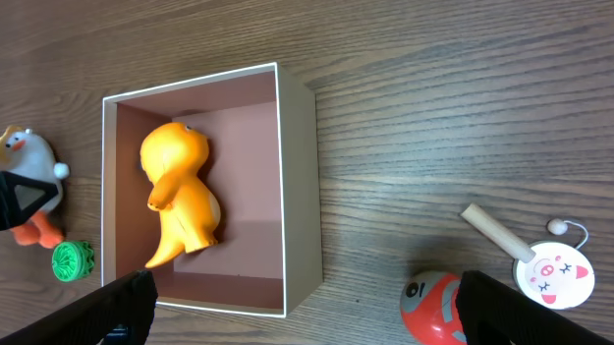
1. Now find how far the spot at pixel (440, 257) is from the spot at pixel (30, 234).
(a) 240 mm (b) 112 mm (c) 511 mm
(c) 511 mm
2. For this image, determine the depth of the spot at pixel (299, 40).
(a) 337 mm (b) 164 mm
(a) 337 mm
3. What's the spatial distance between the spot at pixel (299, 40) and the spot at pixel (355, 202)?
(a) 392 mm (b) 180 mm
(b) 180 mm
4. What distance is the spot at pixel (440, 257) from the camera at?
(a) 1051 mm (b) 2041 mm (c) 278 mm (d) 541 mm
(c) 278 mm
5. Please tell me the depth of the spot at pixel (30, 234) as seen from the camera.
(a) 766 mm (b) 421 mm
(b) 421 mm
6. Looking at this photo, is the spot at pixel (193, 17) or the spot at pixel (90, 64) farther from where the picture was taken?
(a) the spot at pixel (90, 64) (b) the spot at pixel (193, 17)
(a) the spot at pixel (90, 64)
7. Can you estimate how far the spot at pixel (252, 265) is from the spot at pixel (193, 17)?
(a) 565 mm (b) 308 mm (c) 1038 mm
(b) 308 mm
8. Check whether the distance from the camera to the spot at pixel (355, 202) is below 100 mm.
(a) No (b) Yes
(a) No
